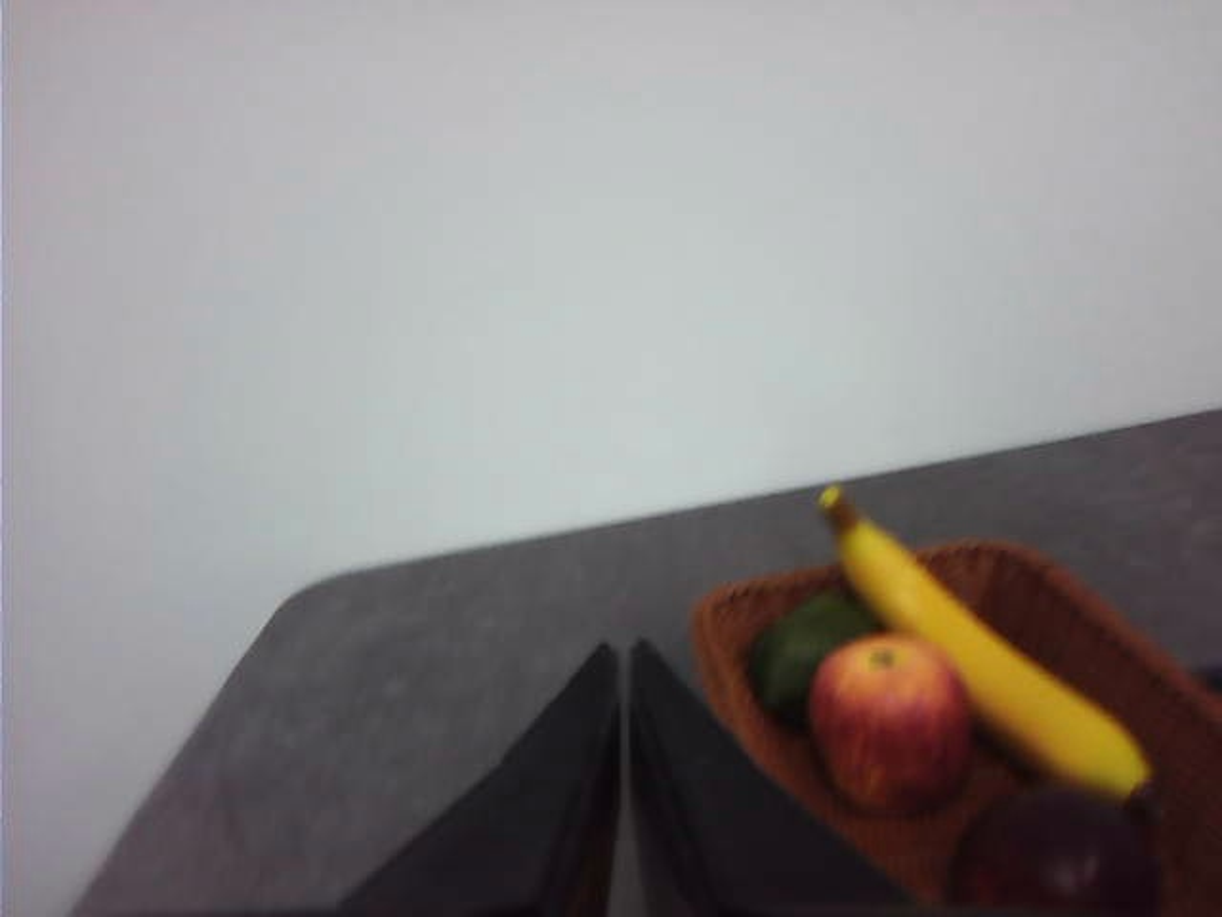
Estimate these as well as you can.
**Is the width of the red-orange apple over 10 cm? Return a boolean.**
false

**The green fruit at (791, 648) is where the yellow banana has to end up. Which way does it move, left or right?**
left

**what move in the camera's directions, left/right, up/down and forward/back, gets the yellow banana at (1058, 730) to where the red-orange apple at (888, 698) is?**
left by 7 cm, then up by 1 cm, then forward by 0 cm

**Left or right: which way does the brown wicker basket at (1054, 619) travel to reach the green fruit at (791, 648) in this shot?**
left

